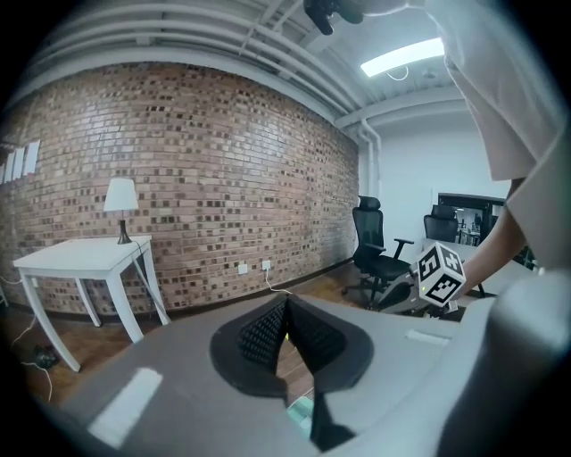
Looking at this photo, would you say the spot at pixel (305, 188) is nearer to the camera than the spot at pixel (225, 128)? no
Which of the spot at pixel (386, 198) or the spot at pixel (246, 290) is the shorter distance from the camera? the spot at pixel (246, 290)
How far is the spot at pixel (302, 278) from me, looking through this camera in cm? ~173 cm
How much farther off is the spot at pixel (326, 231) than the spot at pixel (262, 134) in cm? ~76 cm
